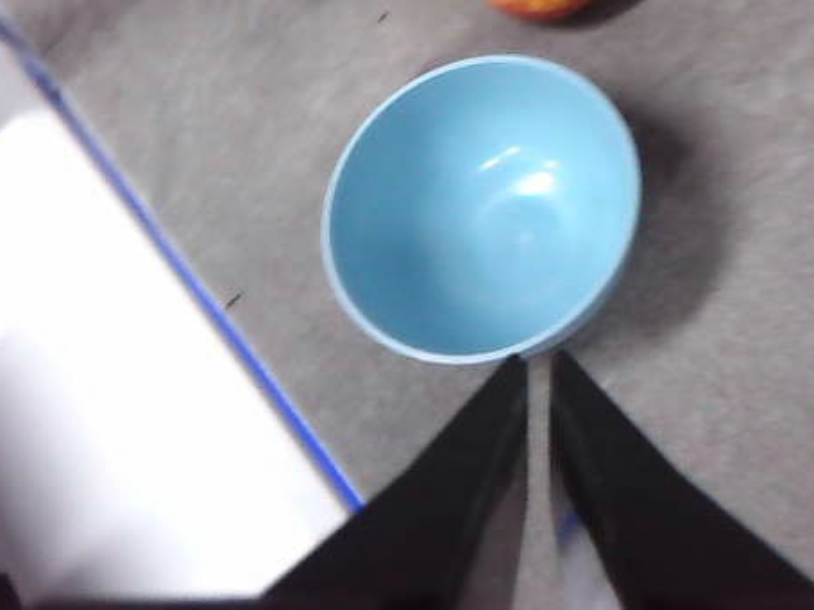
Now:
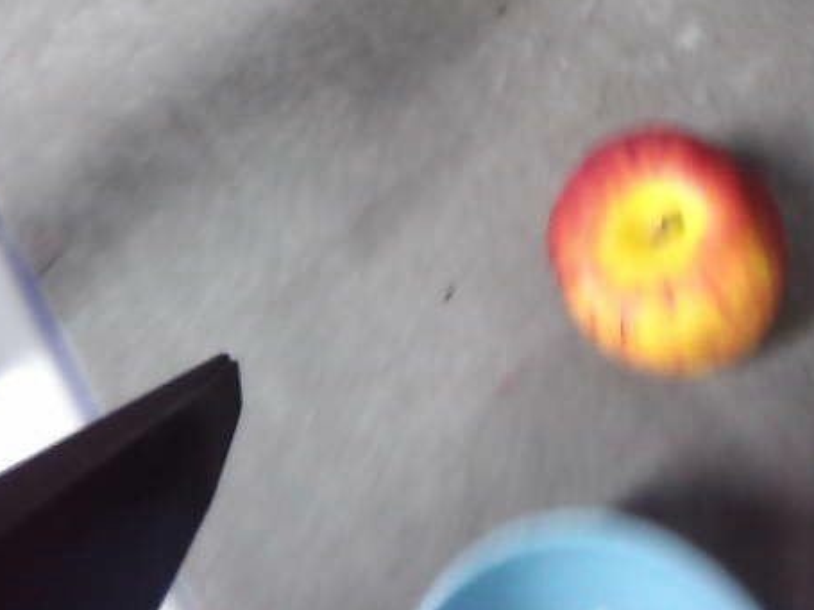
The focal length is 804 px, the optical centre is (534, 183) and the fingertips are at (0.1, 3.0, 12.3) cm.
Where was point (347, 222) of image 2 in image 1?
out of view
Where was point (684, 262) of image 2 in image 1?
out of view
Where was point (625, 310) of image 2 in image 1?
out of view
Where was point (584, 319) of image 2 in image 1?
out of view
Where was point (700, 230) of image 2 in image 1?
out of view
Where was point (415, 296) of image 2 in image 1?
[356, 22]
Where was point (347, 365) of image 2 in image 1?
[303, 72]
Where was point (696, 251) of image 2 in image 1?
out of view
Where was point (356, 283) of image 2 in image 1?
[309, 21]
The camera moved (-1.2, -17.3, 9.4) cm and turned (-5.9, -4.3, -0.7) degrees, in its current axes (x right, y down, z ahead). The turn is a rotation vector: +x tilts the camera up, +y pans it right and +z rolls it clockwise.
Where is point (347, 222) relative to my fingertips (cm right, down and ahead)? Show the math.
In image 1: out of view, so can't triangulate
Estimated depth ≈ 34.2 cm
Right of the camera = (x - centre x) * depth / focal length = (347 - 534) * 34.2 / 804 = -8.0 cm
Down from the camera = (y - centre y) * depth / focal length = (222 - 183) * 34.2 / 804 = 1.7 cm
From the fingertips = (right, down, depth) - fingertips = (-8.0, 1.7, 34.2) - (0.1, 3.0, 12.3) = (-8.1, -1.3, 21.9) cm
Would closing now pinch that exact spot? no
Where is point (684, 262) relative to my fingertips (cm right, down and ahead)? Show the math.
In image 1: out of view, so can't triangulate
Estimated depth ≈ 22.6 cm
Right of the camera = (x - centre x) * depth / focal length = (684 - 534) * 22.6 / 804 = 4.2 cm
Down from the camera = (y - centre y) * depth / focal length = (262 - 183) * 22.6 / 804 = 2.2 cm
From the fingertips = (right, down, depth) - fingertips = (4.2, 2.2, 22.6) - (0.1, 3.0, 12.3) = (4.1, -0.8, 10.3) cm
Would closing now pinch that exact spot? no
